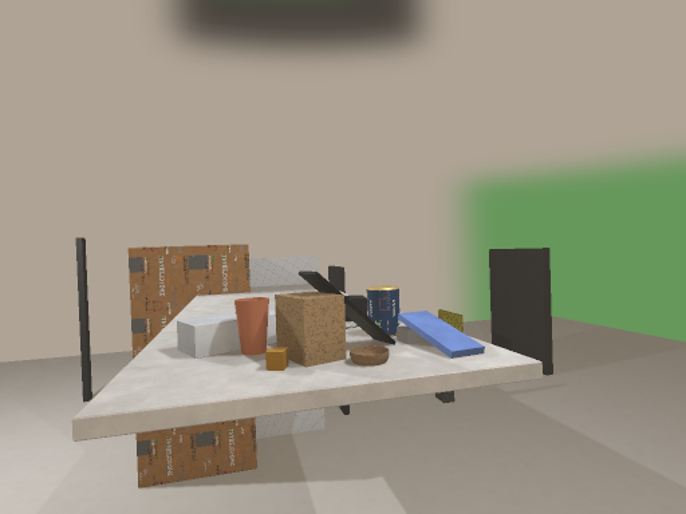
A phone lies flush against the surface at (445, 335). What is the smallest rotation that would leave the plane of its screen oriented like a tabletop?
13°
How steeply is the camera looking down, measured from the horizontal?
1°
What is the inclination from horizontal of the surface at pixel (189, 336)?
90°
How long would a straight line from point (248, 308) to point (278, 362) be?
144 millimetres
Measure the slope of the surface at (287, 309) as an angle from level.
90°
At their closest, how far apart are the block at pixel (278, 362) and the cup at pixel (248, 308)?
84 millimetres
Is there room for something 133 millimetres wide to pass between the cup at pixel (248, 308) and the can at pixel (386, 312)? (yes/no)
Yes
